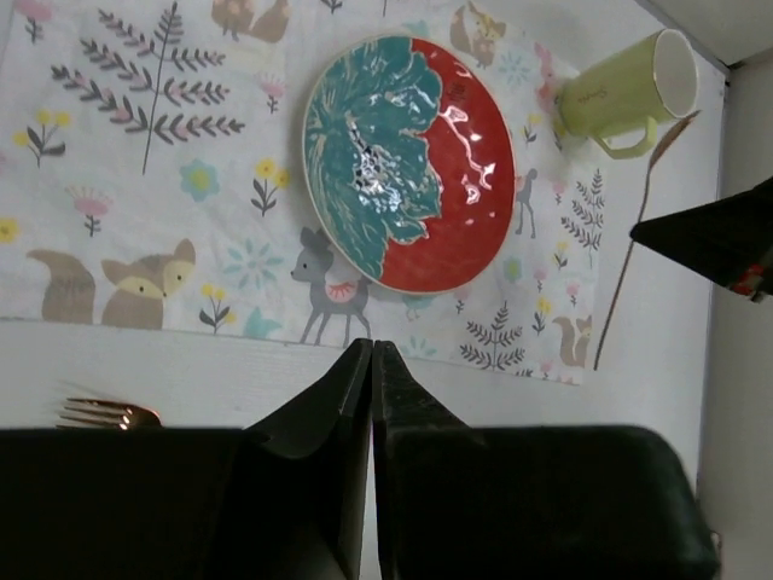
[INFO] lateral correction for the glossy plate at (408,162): right
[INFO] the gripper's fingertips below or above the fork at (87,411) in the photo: above
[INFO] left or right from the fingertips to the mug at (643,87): right
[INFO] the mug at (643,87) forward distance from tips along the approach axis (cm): 33.8
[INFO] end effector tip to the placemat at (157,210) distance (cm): 22.8
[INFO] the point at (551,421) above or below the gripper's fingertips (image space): below
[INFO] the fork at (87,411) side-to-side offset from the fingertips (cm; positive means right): -18.0
